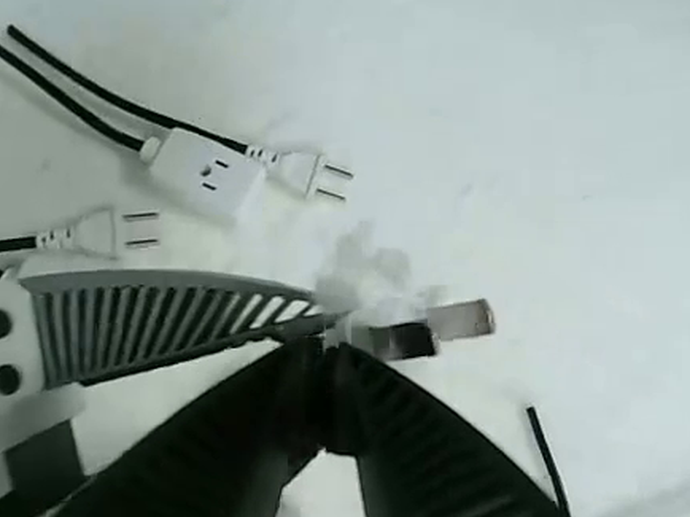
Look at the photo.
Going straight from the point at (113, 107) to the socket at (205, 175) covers 6 centimeters.
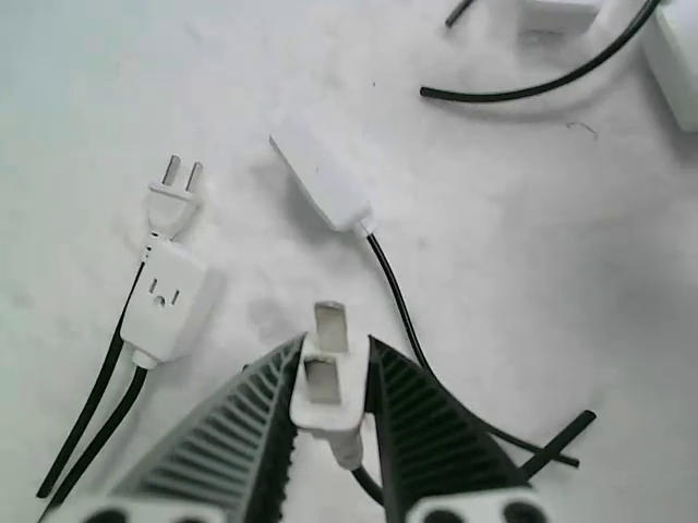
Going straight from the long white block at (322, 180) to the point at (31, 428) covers 19 centimeters.
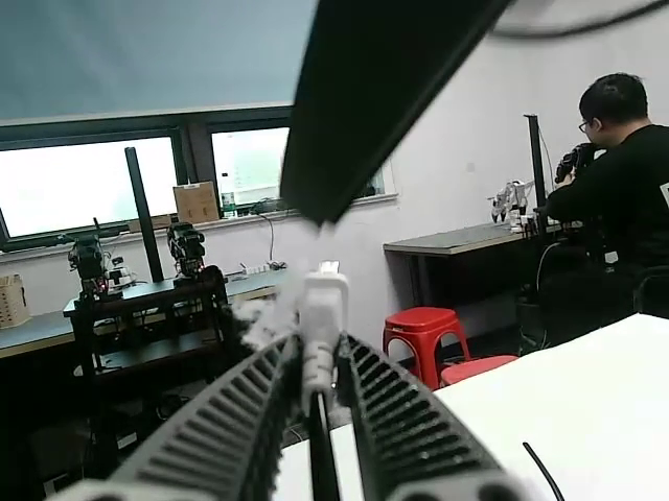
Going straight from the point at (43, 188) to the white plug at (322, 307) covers 176 centimeters.
